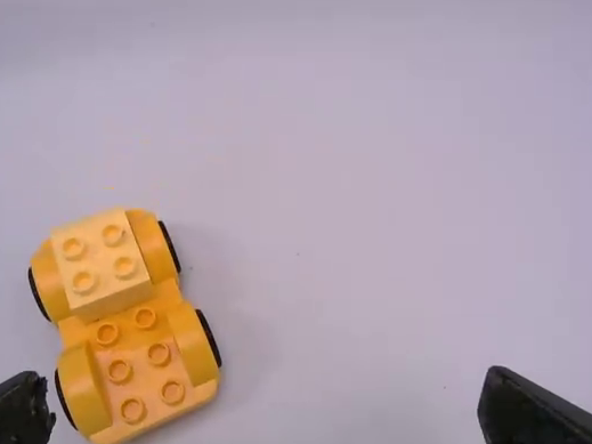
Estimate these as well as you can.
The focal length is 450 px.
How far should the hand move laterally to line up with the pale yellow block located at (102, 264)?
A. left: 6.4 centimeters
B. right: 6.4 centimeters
A

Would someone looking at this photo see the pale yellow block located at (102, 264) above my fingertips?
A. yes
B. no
A

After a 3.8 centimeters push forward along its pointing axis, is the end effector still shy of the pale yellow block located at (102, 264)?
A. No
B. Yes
B

